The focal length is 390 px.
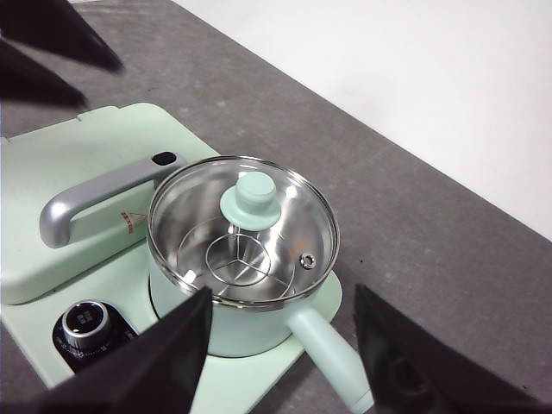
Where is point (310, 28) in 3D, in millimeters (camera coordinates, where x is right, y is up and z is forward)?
(53, 335, 739)

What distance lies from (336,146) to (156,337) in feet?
2.03

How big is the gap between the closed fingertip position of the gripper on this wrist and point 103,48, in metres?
0.15

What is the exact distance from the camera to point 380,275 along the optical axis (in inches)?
19.77

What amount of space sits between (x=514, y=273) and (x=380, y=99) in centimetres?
36.3

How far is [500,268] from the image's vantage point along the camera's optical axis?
560 mm

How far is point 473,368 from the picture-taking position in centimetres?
7.6

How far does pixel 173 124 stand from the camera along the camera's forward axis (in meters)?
0.48

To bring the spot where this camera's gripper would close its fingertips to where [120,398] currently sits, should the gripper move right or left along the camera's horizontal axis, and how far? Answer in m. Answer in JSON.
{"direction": "left", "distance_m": 0.029}

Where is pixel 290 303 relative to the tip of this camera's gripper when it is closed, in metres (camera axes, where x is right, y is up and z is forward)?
(0.004, -0.042, 0.162)

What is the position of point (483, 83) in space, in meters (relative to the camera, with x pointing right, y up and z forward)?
(0.303, 0.186, 0.592)

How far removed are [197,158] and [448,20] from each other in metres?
0.43

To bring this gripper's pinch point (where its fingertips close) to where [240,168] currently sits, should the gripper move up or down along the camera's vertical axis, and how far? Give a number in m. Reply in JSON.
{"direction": "up", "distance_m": 0.065}

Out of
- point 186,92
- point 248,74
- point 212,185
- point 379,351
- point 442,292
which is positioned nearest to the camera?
point 379,351

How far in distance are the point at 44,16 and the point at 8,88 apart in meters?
0.06

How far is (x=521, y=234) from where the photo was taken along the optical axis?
2.050 feet

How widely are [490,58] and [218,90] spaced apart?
17.45 inches

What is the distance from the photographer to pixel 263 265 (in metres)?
0.34

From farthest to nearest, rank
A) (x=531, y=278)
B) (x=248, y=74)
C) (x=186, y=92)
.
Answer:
(x=248, y=74) > (x=186, y=92) > (x=531, y=278)

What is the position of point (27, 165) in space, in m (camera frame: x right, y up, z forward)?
(-0.249, 0.040, 0.380)

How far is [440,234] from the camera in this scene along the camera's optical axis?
0.58m

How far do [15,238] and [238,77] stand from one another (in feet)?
1.76

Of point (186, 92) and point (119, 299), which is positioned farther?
point (186, 92)

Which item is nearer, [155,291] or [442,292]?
[155,291]

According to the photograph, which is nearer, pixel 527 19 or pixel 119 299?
pixel 119 299

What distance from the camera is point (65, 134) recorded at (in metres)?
0.42

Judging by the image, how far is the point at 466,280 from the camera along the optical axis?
0.53 m
